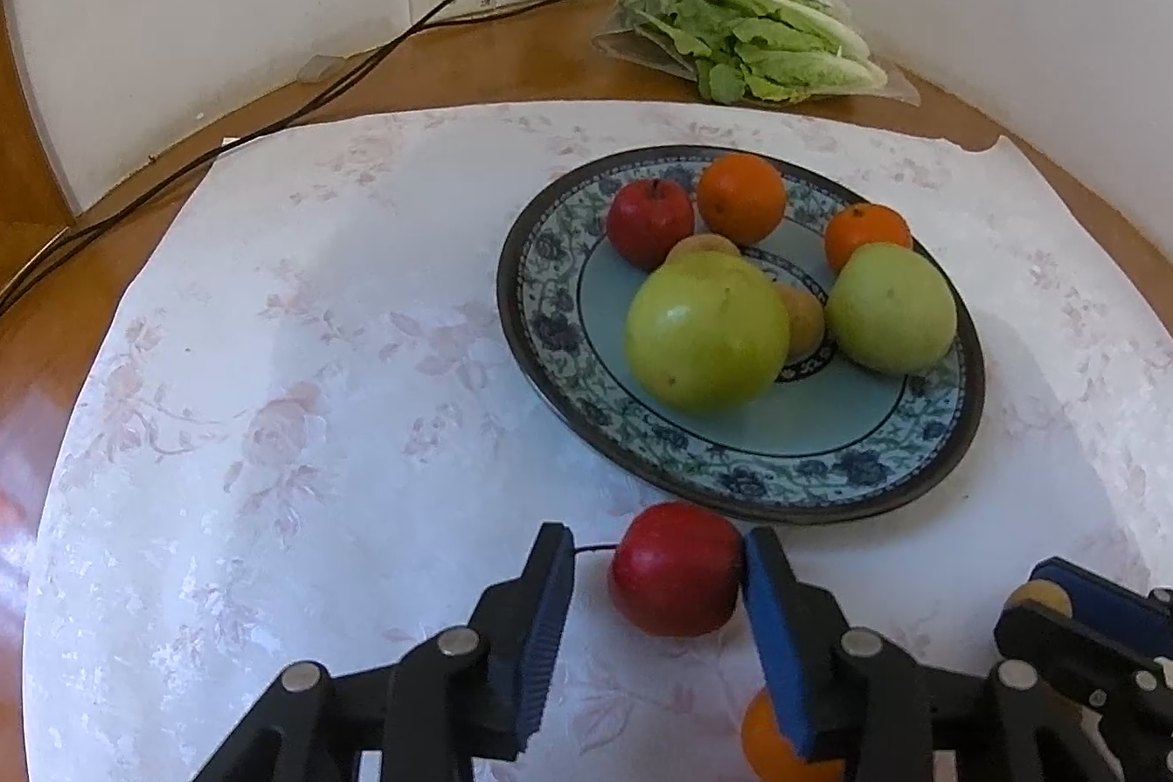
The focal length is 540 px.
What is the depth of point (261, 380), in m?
0.148
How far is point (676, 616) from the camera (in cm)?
11.1
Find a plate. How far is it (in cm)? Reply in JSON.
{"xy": [836, 442], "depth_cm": 16.0}
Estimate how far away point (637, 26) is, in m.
0.288
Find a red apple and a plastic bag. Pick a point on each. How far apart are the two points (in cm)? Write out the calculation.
Red apple: at (676, 569), depth ≈ 10.9 cm
Plastic bag: at (763, 40), depth ≈ 29.9 cm
Gap in the image plane ≈ 28.9 cm
Depth gap = 29.9 − 10.9 = 19.0 cm
Distance = √(gap in the image plane² + depth gap²) = √(28.9² + 19.0²) = 34.6 cm
